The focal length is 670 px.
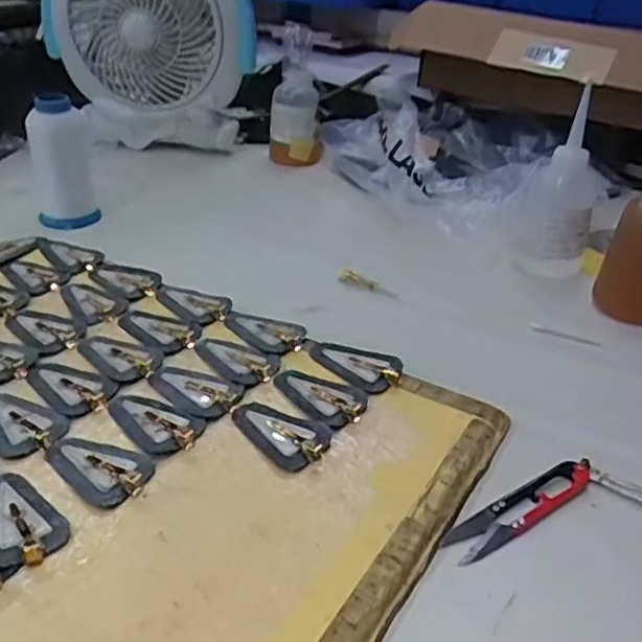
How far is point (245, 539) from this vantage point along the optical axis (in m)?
0.348

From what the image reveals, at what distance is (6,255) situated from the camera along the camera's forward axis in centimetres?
58.6

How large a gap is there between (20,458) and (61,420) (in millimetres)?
35

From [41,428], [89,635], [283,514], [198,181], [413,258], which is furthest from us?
[198,181]

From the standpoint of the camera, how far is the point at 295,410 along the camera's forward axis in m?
0.433

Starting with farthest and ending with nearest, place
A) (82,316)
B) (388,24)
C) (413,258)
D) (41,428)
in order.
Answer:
(388,24) → (413,258) → (82,316) → (41,428)

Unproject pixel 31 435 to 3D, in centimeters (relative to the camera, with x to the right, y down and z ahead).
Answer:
(-17.2, 6.8, 39.9)

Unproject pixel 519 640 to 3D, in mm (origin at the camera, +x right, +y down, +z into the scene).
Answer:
(92, 149, 312)

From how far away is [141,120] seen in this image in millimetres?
839

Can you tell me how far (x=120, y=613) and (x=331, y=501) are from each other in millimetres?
121

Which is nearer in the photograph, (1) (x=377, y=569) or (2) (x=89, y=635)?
(2) (x=89, y=635)

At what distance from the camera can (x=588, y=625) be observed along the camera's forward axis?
1.047 ft

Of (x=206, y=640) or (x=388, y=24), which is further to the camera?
(x=388, y=24)

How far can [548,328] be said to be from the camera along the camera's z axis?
553 mm

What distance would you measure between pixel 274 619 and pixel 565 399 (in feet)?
0.870

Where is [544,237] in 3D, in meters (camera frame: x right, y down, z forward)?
(0.210, -0.078, 0.629)

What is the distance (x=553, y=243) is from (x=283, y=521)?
40.3 centimetres

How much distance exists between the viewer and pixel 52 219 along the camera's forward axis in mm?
676

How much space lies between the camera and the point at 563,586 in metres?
0.341

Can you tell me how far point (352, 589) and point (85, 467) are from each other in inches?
6.56

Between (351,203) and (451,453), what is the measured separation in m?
0.399

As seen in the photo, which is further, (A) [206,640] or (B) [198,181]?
(B) [198,181]

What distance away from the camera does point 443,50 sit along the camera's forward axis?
0.814m
